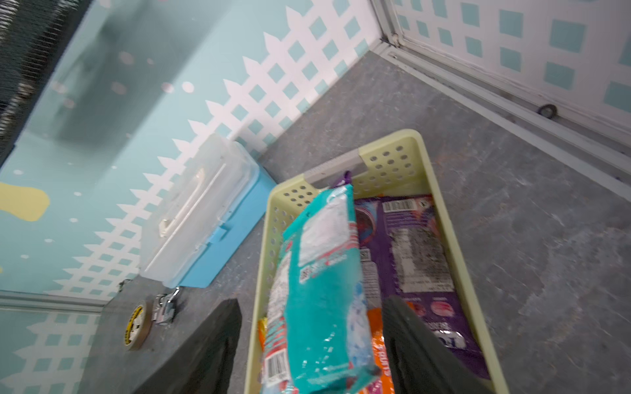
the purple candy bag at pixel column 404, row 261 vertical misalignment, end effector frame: down: 6.9 cm
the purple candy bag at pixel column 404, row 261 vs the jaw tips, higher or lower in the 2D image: higher
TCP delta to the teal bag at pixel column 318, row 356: right: 0.5 cm; down: 6.7 cm; forward: 2.1 cm
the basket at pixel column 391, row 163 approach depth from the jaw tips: 18.5 cm
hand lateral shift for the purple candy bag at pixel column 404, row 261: right: 9.2 cm
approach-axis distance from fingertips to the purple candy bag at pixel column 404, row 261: 10.5 cm
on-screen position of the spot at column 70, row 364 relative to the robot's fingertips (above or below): below
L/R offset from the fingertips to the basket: right: 9.3 cm
